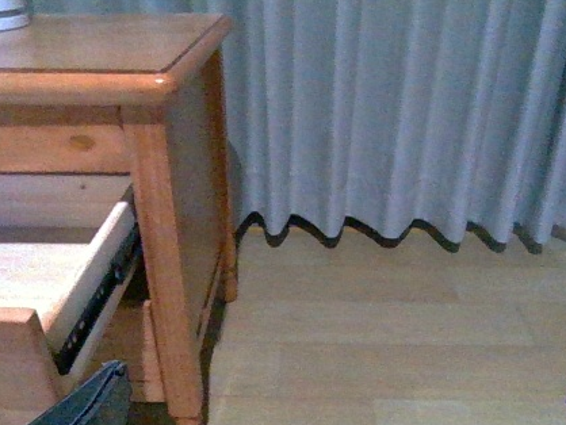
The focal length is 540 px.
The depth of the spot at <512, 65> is 1.03 m.
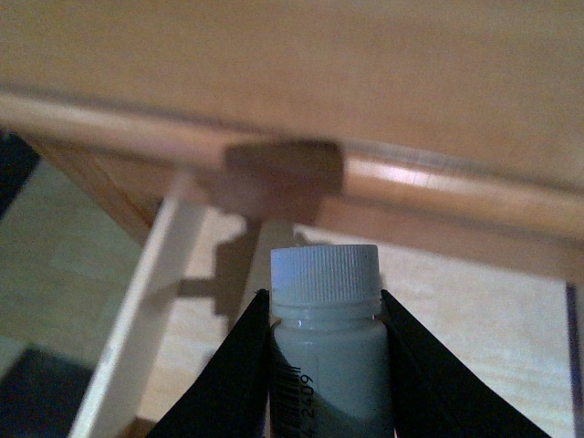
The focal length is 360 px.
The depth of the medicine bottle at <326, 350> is 0.08 m.
